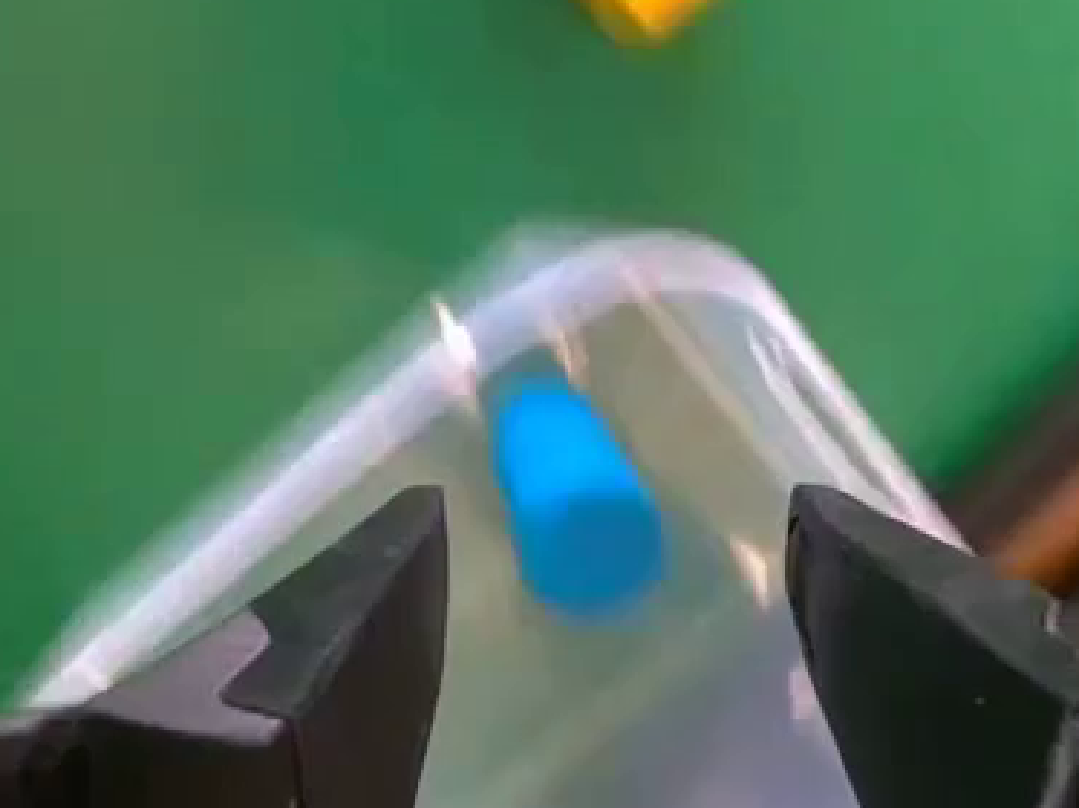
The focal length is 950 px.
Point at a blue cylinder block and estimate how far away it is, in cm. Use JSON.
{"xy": [569, 503], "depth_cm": 18.5}
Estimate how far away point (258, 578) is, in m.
0.246
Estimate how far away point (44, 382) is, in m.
0.225
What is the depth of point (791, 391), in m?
0.256
